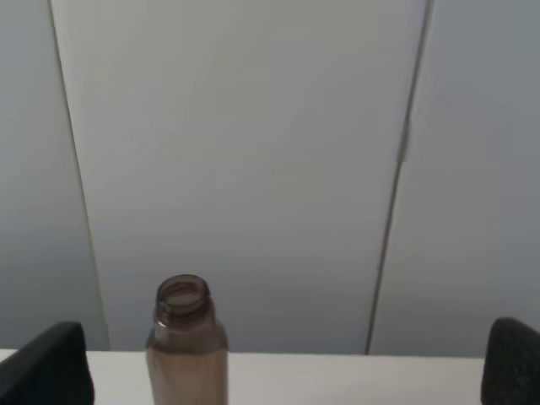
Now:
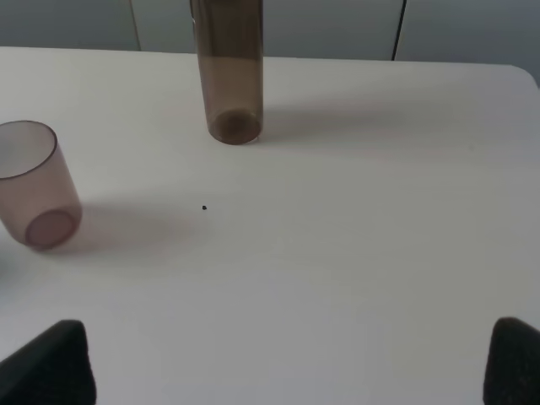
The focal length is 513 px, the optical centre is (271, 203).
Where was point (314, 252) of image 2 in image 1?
out of view
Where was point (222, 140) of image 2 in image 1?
out of view
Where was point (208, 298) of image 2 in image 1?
out of view
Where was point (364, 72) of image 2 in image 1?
[338, 374]
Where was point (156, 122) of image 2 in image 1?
out of view
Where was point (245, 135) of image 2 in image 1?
out of view
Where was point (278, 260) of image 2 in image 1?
out of view
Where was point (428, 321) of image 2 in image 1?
out of view
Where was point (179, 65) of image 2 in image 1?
[139, 371]
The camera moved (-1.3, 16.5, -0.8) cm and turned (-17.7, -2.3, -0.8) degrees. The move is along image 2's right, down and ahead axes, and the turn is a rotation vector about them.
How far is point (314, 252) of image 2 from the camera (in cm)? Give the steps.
In image 1: out of view, so can't triangulate
Estimated depth ≈ 43.3 cm
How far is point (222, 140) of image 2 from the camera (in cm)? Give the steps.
In image 1: out of view, so can't triangulate
Estimated depth ≈ 52.7 cm
